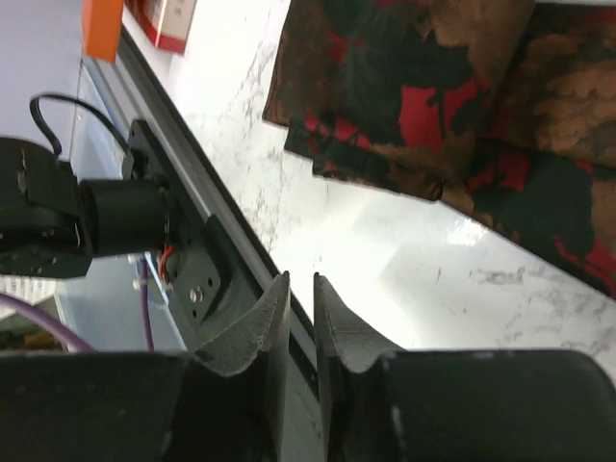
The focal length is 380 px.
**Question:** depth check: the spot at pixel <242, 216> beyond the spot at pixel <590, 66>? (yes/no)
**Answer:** yes

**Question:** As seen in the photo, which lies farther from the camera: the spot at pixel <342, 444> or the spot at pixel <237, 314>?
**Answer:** I'd go with the spot at pixel <237, 314>.

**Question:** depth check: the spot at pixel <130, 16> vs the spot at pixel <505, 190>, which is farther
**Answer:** The spot at pixel <130, 16> is further.

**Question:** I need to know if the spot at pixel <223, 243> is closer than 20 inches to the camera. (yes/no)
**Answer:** yes

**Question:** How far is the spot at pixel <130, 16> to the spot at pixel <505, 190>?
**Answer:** I'd say 15.2 inches.

